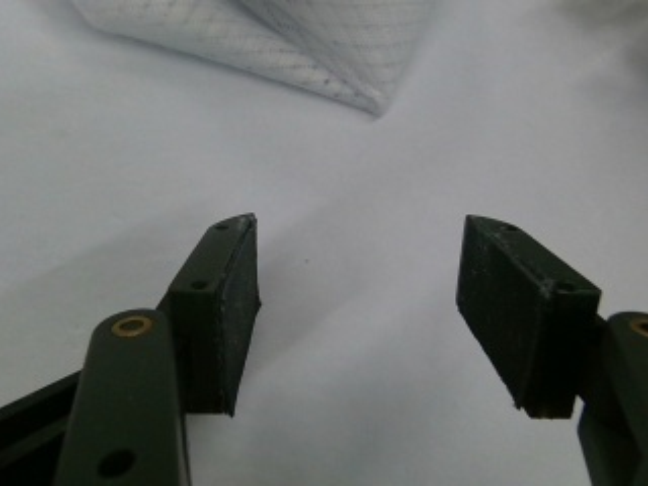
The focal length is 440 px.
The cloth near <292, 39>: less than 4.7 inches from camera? no
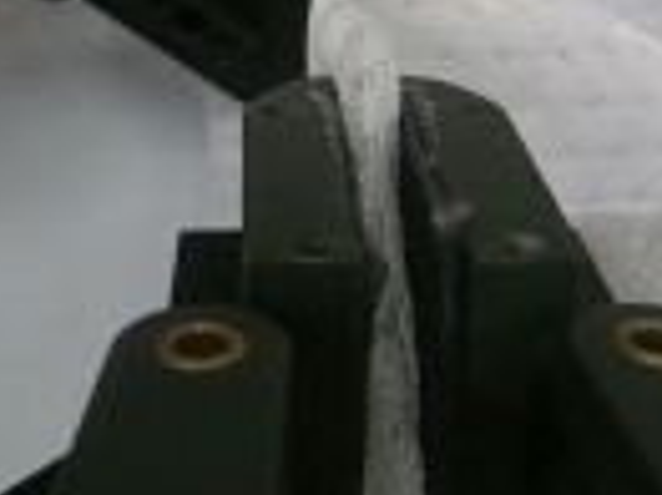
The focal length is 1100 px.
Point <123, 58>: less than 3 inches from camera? no
